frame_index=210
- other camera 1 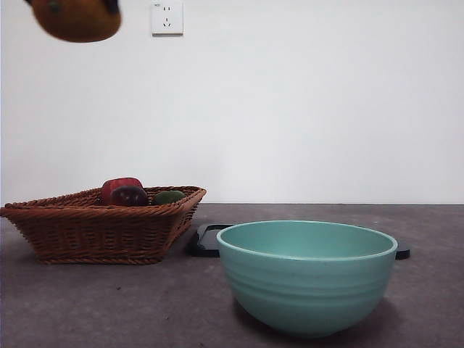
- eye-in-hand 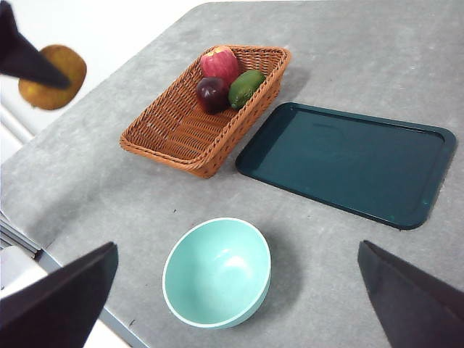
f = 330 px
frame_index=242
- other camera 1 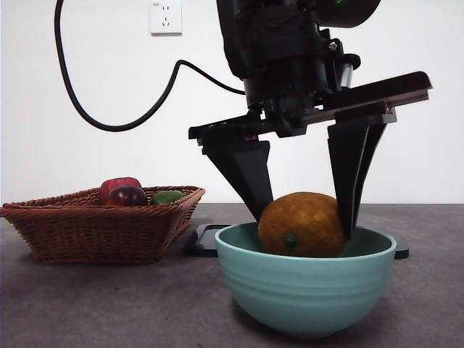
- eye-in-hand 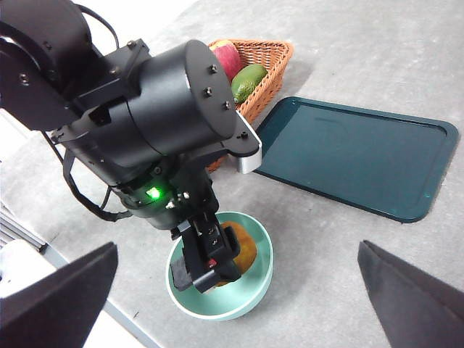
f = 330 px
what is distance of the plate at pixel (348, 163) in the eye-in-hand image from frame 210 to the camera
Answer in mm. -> 443 mm.
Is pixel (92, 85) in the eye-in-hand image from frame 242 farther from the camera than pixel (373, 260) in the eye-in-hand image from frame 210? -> Yes.
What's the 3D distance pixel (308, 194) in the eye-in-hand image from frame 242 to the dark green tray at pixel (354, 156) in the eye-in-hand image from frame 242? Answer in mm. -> 83 mm.
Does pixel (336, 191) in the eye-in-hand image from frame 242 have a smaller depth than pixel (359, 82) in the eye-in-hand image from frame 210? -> Yes.
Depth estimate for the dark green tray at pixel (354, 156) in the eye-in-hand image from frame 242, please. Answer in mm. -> 442 mm.
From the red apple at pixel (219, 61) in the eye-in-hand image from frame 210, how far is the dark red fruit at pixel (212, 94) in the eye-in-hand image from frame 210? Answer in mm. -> 72 mm.
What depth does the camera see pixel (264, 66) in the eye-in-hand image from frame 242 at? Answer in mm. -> 602 mm.
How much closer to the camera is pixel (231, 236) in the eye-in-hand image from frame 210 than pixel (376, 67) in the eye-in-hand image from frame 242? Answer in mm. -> 160 mm.
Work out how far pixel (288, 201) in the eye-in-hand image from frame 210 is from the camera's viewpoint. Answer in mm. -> 436 mm.
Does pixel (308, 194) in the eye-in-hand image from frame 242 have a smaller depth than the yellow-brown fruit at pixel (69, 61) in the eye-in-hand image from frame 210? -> No.
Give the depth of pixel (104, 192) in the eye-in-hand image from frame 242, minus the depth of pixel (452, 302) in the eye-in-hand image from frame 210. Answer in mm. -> 473 mm.
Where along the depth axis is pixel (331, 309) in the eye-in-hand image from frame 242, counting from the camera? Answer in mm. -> 335 mm.
